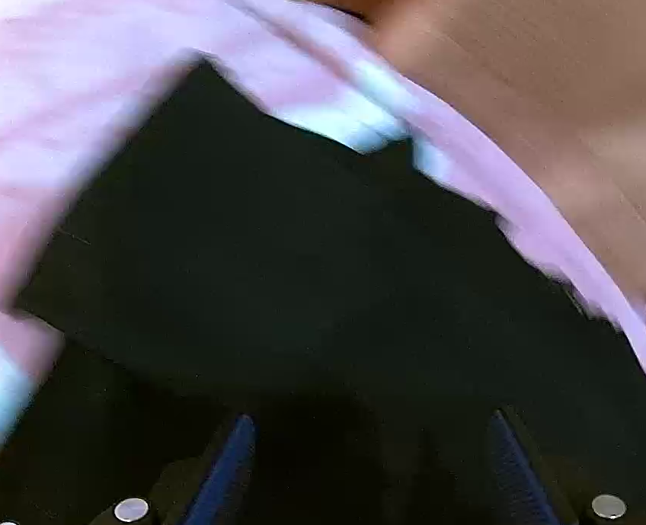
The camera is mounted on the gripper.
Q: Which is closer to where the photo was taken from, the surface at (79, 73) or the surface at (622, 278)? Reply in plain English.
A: The surface at (79, 73) is in front.
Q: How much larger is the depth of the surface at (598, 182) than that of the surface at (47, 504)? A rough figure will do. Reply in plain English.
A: Roughly 17 cm farther from the camera.
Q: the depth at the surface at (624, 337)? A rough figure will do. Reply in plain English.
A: 30 cm.
